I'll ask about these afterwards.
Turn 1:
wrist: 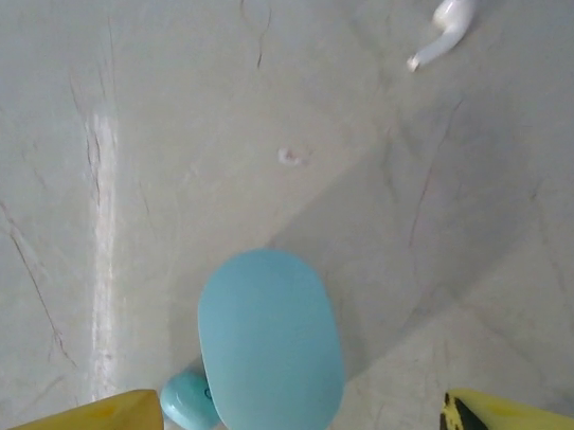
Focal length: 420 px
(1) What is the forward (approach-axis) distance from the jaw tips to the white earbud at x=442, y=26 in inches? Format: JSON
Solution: {"estimate_in": 4.3}
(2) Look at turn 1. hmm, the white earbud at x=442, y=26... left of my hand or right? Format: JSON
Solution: {"estimate": "right"}
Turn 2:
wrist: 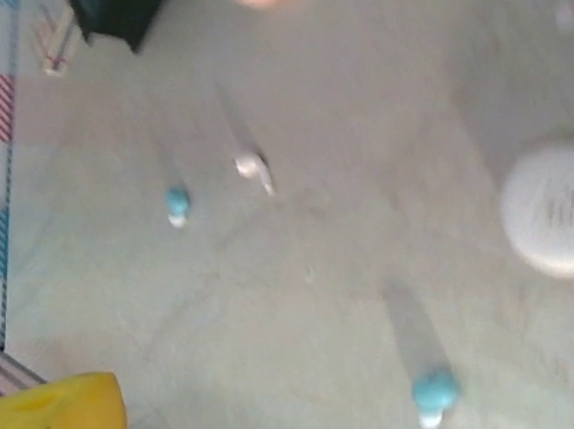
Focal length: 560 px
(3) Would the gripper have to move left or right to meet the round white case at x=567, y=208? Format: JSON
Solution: {"estimate": "right"}
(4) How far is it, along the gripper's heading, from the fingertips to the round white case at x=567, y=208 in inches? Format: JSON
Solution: {"estimate_in": 4.6}
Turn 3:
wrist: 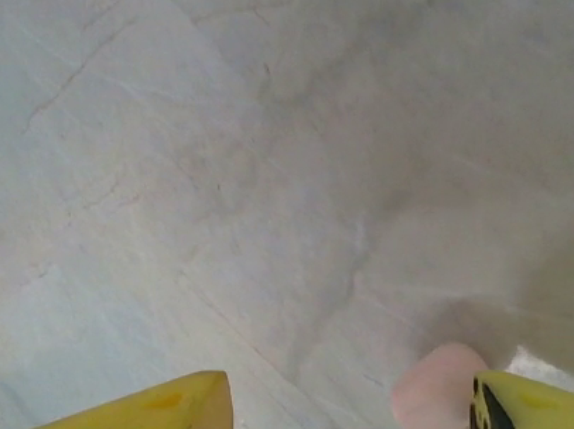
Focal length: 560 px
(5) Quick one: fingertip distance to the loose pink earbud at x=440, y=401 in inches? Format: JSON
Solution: {"estimate_in": 0.8}
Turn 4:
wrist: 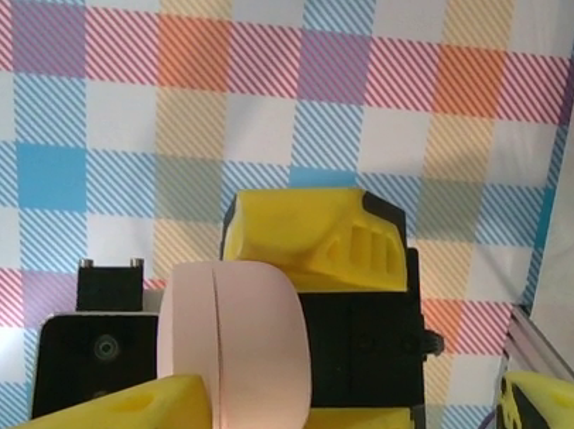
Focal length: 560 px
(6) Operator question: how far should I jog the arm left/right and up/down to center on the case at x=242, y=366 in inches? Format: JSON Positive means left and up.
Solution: {"left_in": 0.7, "up_in": 0.1}
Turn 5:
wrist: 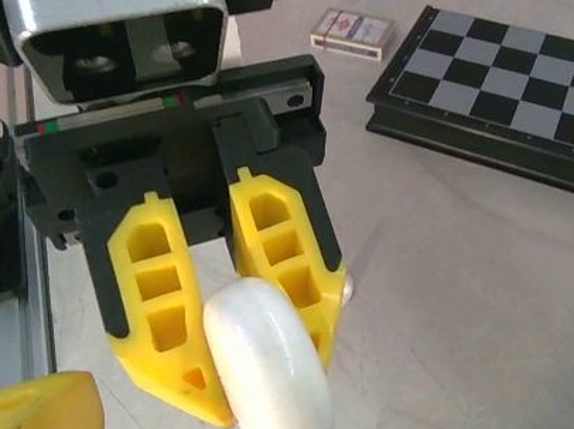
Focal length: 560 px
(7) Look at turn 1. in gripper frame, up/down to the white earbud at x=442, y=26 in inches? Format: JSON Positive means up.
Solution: {"up_in": 3.2}
